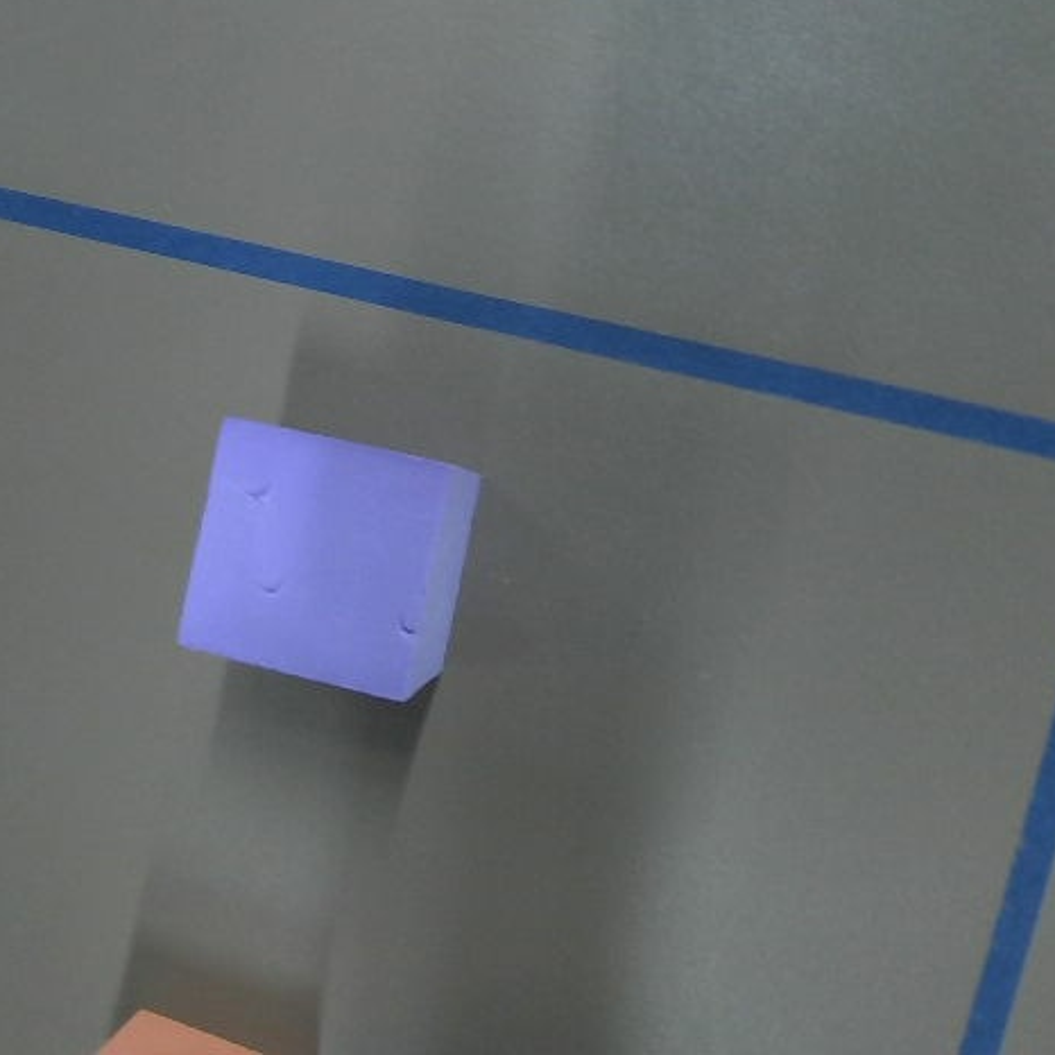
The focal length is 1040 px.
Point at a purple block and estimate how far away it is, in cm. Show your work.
Location: (331, 539)
Opposite edges: (304, 676), (353, 445)
Apparent size = √((353 − 304)² + (676 − 445)²) = 236 px
True size ≈ 5.9 cm
Depth = focal length × true size ÷ apparent size = 1040 × 5.9 ÷ 236 = 26.0 cm
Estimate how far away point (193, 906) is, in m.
0.329
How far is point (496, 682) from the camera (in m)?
0.314
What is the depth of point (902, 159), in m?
0.296
